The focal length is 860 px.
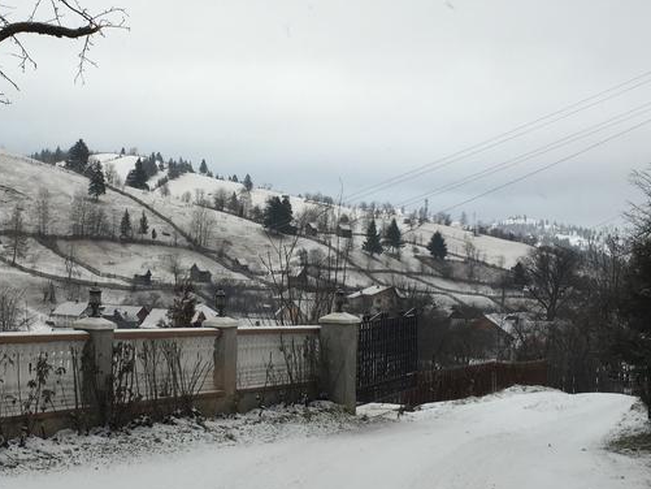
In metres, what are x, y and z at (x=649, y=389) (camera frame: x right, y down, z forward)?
(4.40, 2.01, 12.76)

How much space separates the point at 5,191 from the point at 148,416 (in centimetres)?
689

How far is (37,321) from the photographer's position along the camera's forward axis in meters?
73.5

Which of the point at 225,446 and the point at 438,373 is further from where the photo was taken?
the point at 438,373

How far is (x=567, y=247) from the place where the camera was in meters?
80.3

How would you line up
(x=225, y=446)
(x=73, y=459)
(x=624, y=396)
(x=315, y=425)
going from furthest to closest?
(x=624, y=396)
(x=315, y=425)
(x=225, y=446)
(x=73, y=459)

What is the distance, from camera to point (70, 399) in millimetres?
10717

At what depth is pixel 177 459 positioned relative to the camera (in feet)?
34.0

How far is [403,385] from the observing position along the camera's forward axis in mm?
17718

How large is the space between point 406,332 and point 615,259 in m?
26.1

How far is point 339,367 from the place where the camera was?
613 inches

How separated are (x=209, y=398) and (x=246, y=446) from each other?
1.64 metres

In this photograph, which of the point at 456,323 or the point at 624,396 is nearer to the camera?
the point at 624,396

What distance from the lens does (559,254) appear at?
7300 cm

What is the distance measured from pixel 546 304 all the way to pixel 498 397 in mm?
50589

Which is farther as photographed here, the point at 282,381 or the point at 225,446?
the point at 282,381

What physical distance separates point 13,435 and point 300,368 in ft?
20.8

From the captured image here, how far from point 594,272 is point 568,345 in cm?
1255

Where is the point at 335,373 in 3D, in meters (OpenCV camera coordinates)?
(0.15, 2.31, 15.59)

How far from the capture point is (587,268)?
72165 mm

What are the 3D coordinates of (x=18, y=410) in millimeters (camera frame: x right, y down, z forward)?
(-3676, 1997, 9941)

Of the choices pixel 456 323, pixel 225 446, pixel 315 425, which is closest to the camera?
pixel 225 446

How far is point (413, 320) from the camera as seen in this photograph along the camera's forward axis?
705 inches
